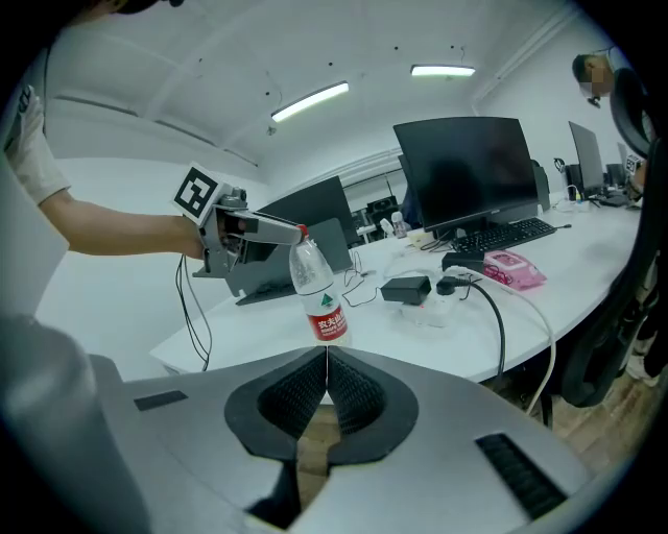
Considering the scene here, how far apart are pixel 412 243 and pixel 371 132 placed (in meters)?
3.087

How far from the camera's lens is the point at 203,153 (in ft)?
5.566

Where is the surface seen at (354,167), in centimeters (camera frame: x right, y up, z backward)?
(44.3, 195.4, -276.6)

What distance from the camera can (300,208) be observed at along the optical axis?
806 millimetres

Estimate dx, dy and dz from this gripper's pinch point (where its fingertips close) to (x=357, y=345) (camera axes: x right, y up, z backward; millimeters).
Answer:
(54, -89, -162)

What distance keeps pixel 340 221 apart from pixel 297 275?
628 mm

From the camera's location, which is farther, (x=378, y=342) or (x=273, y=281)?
(x=273, y=281)

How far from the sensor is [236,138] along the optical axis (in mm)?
1981

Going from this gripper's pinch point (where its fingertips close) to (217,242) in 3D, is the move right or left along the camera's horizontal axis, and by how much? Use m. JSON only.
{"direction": "left", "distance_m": 0.145}

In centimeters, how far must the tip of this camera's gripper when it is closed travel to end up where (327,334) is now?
15.2

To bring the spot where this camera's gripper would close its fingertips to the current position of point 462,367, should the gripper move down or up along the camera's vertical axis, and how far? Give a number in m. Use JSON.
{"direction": "down", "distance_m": 0.077}

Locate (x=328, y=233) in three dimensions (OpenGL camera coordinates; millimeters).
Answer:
(-15, 151, -682)

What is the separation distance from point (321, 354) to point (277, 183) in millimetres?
3734

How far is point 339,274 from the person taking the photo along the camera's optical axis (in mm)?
725

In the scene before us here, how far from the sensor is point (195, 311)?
4.258 feet

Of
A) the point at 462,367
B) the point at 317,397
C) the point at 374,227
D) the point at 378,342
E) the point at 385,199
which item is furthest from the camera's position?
the point at 374,227

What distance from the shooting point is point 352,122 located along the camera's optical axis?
96.92 inches

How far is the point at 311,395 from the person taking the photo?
7.8 cm

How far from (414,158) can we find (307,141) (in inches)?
130.20

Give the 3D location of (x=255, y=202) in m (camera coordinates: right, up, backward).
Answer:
(-1.412, 1.199, -2.644)

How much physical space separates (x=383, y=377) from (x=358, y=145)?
3.570 metres

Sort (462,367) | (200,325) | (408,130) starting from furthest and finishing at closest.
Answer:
(200,325) > (408,130) > (462,367)

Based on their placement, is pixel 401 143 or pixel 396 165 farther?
pixel 396 165

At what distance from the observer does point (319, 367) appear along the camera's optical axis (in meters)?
0.093

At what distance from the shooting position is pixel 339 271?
0.752 metres

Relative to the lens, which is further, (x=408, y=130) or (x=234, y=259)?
(x=408, y=130)

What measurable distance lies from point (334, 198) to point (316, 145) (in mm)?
2903
